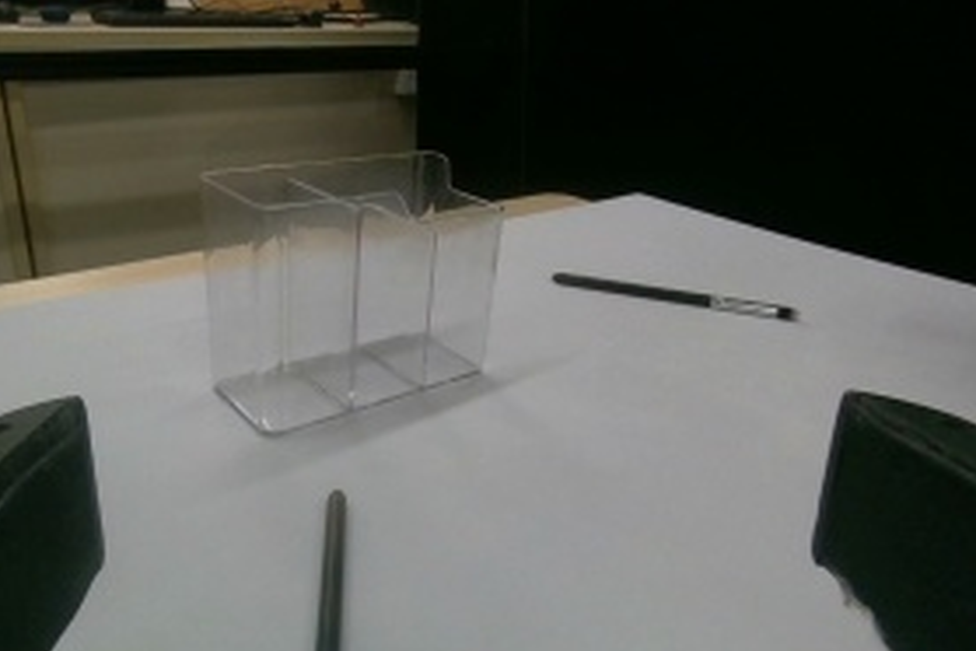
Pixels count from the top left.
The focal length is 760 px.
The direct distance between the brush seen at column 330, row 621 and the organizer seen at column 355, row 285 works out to 5.3 in.
